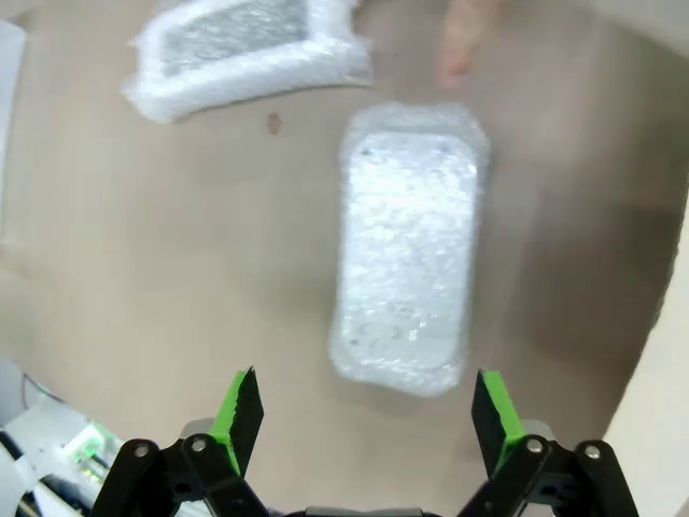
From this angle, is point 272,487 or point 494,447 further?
point 272,487

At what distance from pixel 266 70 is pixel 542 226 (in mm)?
205

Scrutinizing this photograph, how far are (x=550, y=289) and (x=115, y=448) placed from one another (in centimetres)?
72.5

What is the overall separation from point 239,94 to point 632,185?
28.4 cm

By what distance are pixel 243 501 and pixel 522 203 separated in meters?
0.24

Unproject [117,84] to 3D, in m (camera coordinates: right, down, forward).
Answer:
(-0.207, -0.168, 0.287)

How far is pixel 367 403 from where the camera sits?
0.29 m

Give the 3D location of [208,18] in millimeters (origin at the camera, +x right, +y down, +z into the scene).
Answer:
(-90, -165, 211)

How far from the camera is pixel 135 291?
322 millimetres

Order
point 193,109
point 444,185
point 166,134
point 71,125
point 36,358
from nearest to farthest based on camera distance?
point 444,185 → point 193,109 → point 166,134 → point 71,125 → point 36,358

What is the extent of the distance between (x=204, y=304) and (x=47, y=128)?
27.3 cm

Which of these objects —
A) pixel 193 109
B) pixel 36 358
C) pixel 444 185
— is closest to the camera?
pixel 444 185

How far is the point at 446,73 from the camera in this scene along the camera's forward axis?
23.4cm

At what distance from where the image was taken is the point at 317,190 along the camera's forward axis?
26.8cm

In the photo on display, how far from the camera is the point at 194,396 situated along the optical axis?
1.087 feet

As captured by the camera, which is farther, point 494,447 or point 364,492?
point 364,492

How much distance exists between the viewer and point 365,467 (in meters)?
0.31

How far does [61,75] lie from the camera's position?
300 mm

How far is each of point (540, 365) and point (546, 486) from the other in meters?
0.20

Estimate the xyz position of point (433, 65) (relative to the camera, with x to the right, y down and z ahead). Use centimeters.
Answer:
(6.0, -13.6, 23.4)

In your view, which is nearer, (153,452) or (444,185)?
(153,452)

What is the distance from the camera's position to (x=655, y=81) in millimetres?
196

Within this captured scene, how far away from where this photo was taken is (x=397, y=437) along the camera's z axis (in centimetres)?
29.4
